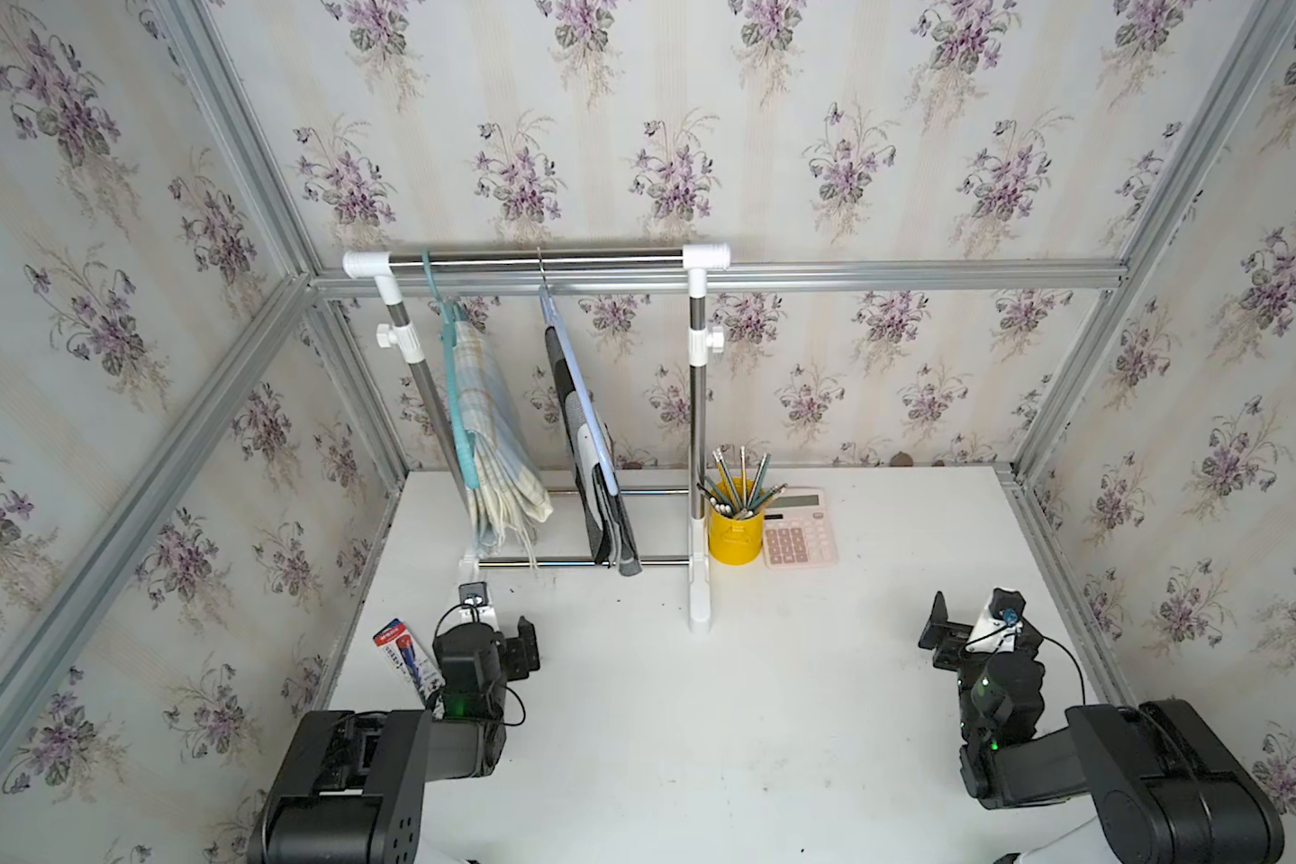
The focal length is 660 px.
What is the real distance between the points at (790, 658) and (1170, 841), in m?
0.536
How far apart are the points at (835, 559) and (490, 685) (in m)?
0.595
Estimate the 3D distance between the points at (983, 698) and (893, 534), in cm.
45.0
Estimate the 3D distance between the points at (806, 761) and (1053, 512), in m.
0.700
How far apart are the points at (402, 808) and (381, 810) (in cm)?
1.5
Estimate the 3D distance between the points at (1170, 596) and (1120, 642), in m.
0.130
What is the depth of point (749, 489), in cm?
105.8
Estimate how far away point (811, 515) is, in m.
1.134
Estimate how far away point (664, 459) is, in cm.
126.6
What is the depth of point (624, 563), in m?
0.967
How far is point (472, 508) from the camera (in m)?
0.875
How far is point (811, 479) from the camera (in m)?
1.244
